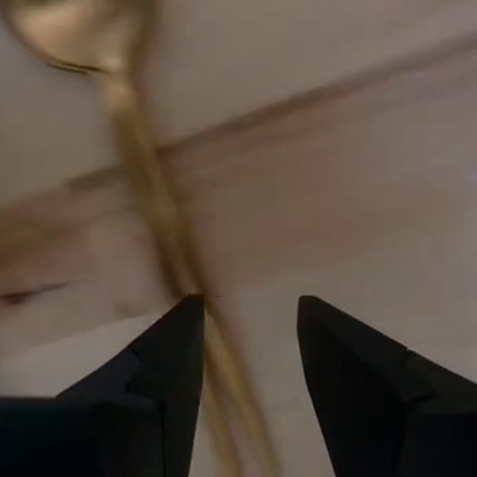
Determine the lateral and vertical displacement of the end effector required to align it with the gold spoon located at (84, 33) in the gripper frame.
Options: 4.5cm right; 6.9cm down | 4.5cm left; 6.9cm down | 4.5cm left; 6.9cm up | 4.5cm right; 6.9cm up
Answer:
4.5cm left; 6.9cm up
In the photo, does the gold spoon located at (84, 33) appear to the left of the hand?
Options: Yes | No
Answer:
Yes
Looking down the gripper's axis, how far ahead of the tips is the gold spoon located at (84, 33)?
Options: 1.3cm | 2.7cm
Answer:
2.7cm
